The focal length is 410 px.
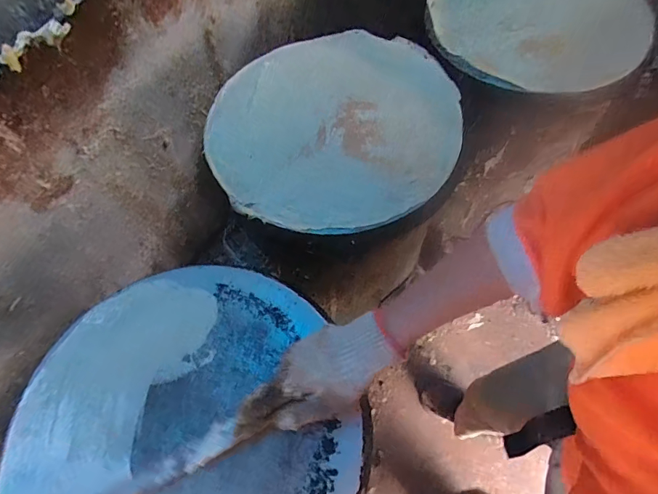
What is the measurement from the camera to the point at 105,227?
73.1cm

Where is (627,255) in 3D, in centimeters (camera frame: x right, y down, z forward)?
(14.8, 0.4, 20.4)

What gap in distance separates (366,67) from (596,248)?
51.4 cm

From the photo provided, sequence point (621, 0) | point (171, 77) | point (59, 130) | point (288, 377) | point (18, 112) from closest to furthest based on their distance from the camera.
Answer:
point (288, 377)
point (18, 112)
point (59, 130)
point (171, 77)
point (621, 0)

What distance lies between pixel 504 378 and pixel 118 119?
84.1 centimetres

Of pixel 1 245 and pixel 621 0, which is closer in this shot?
pixel 1 245

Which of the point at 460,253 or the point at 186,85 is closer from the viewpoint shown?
the point at 186,85

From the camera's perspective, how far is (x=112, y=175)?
71.9 cm

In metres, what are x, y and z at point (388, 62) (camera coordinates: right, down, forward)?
(0.092, -0.283, 0.631)

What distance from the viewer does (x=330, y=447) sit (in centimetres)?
42.8

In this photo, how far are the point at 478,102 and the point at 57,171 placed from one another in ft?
2.20

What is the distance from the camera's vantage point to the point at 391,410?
3.971 ft

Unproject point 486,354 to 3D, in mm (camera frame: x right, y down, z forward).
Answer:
(480, 327, 1254)

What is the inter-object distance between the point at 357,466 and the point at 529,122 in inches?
23.77

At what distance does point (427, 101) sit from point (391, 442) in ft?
3.15

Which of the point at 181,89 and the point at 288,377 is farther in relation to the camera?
the point at 181,89

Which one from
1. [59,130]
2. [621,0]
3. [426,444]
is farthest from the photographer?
[426,444]

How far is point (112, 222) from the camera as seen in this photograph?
0.74 m

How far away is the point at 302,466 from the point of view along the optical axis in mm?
420

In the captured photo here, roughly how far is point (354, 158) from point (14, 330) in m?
0.59

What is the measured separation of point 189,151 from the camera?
87.8 cm

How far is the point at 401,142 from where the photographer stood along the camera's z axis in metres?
0.59

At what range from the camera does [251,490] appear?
409 mm
